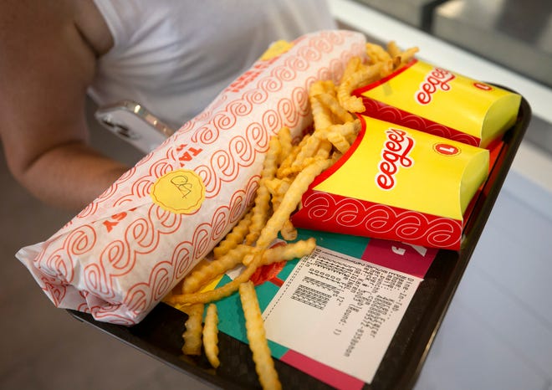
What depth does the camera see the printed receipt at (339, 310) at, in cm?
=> 43.8
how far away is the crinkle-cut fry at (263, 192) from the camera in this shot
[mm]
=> 486
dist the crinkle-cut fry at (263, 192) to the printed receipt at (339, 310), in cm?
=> 10.9
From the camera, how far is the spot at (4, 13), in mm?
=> 524
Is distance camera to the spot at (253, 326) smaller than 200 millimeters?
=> no
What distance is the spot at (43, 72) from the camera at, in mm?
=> 554
